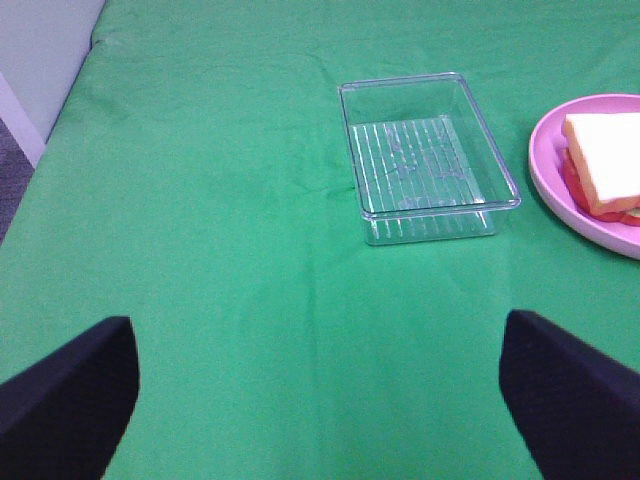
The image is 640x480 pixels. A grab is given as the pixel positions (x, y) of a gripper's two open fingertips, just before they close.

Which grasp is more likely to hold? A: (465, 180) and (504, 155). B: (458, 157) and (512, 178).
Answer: B

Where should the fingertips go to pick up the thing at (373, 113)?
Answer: [[446, 142], [499, 138]]

